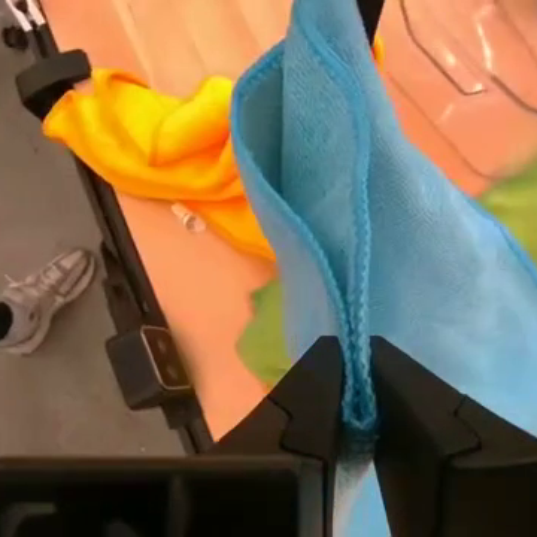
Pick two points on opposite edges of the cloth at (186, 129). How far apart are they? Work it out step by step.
Real span ~ 9.3 cm
Edges: (154, 197), (212, 78)
Span in the image = sqrt((212 - 154)**2 + (197 - 78)**2) = 132 px
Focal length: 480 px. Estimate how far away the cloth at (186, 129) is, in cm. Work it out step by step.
Depth = focal length * real span / span in the image = 480 * 9.3 / 132 = 33.8 cm
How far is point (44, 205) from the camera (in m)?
1.275
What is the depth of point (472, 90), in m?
0.361
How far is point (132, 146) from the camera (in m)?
0.325
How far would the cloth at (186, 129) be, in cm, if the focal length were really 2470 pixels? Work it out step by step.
Depth = focal length * real span / span in the image = 2470 * 9.3 / 132 = 174.0 cm
